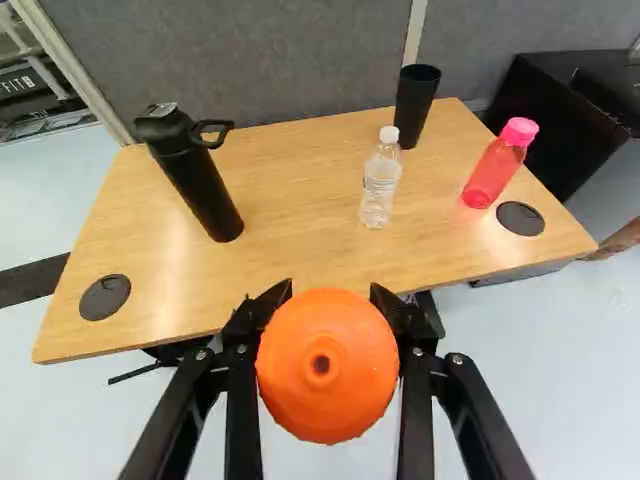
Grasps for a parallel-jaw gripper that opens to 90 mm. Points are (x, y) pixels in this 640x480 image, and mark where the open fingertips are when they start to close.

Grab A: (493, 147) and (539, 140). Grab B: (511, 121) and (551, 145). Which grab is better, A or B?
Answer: A

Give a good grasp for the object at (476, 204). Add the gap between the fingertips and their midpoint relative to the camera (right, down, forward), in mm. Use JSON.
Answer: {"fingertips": [[492, 135], [533, 150]], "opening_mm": 70, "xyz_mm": [324, -190, 416]}

